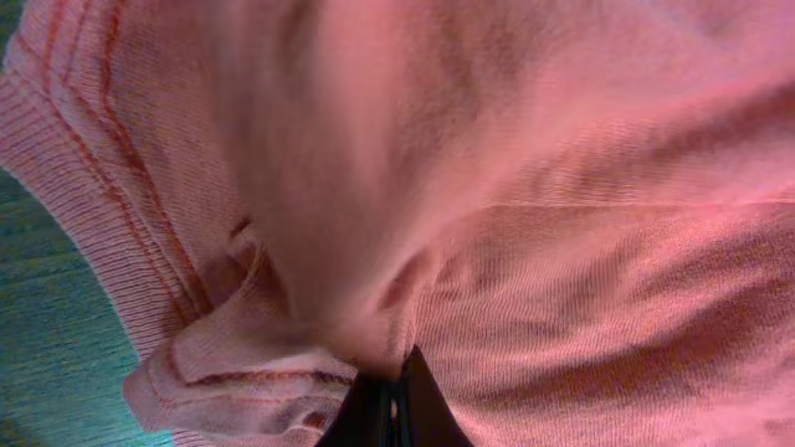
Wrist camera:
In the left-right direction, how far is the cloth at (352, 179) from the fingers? left: 1 centimeter
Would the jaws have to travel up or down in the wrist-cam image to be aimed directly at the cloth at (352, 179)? up
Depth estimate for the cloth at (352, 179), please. around 8 centimeters
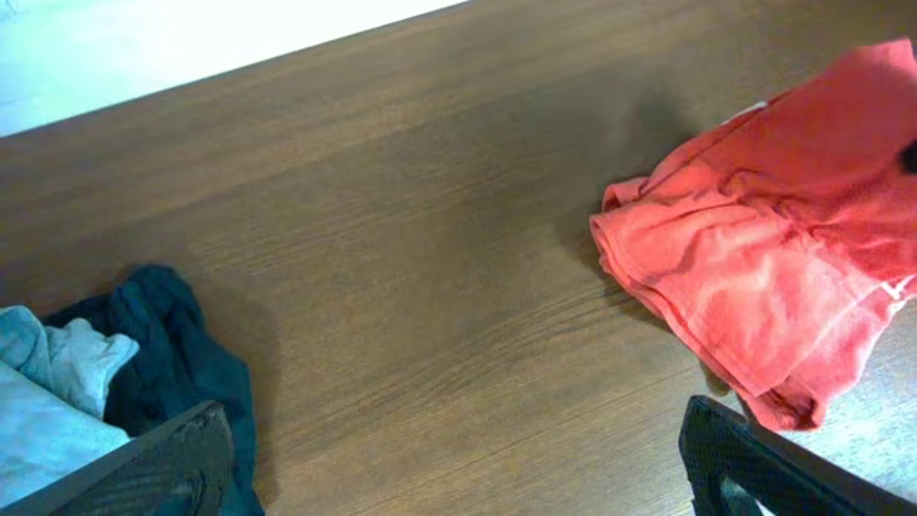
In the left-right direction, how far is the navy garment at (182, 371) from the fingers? left: 23 centimeters
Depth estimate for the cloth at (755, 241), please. around 43 centimeters
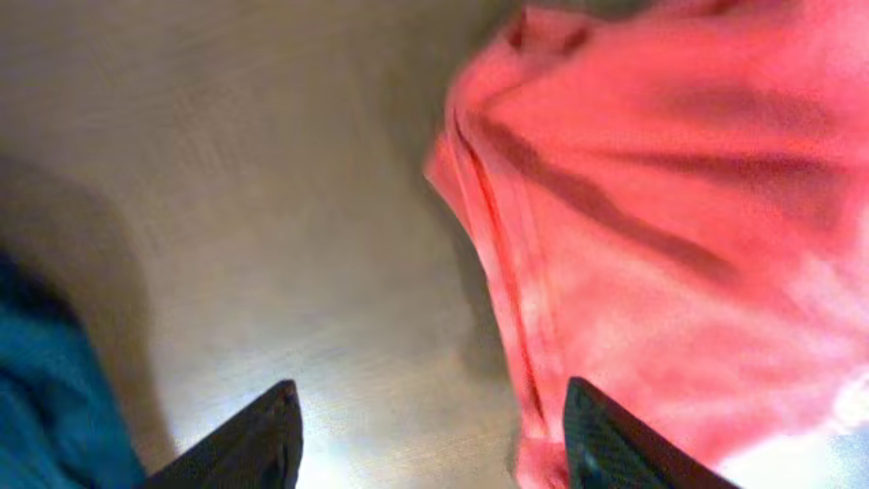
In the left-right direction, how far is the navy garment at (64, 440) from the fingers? left: 18 centimeters
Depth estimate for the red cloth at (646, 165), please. around 22 centimeters
